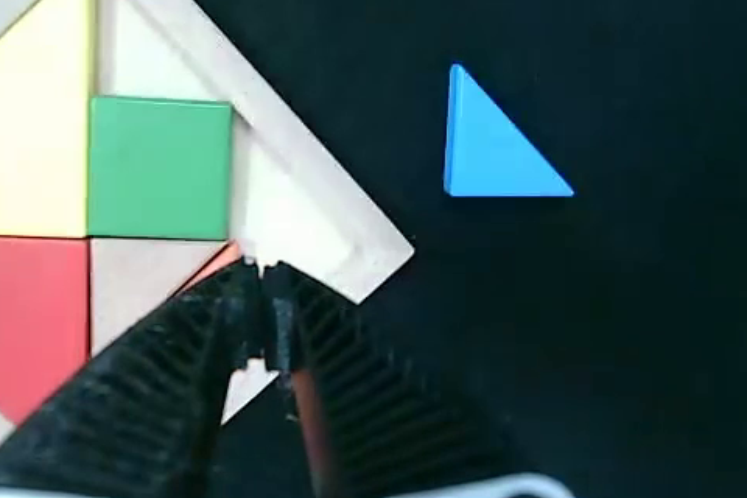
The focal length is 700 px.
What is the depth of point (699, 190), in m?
0.202
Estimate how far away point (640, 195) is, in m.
0.201
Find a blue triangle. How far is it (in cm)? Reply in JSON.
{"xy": [490, 150], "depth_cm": 18.6}
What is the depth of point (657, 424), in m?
0.214
